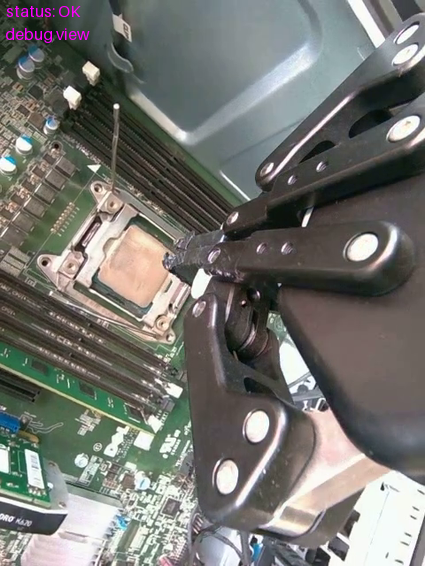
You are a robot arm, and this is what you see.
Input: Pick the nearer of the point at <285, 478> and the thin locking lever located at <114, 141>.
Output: Of the point at <285, 478> and the thin locking lever located at <114, 141>, the shallower in depth is the point at <285, 478>.
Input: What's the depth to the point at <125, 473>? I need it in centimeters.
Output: The distance between the lens and the point at <125, 473> is 23.0 cm.
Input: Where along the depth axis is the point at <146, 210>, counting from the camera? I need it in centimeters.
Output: Along the camera's viewing axis, the point at <146, 210> is 23.5 cm out.
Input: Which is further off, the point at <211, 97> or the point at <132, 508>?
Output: Looking at the point at <211, 97> and the point at <132, 508>, the one further back is the point at <132, 508>.
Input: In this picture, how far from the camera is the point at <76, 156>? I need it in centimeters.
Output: From the viewpoint of this photo, the point at <76, 156> is 21.3 cm away.
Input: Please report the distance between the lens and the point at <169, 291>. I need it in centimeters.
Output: From the lens, the point at <169, 291> is about 23.8 cm away.
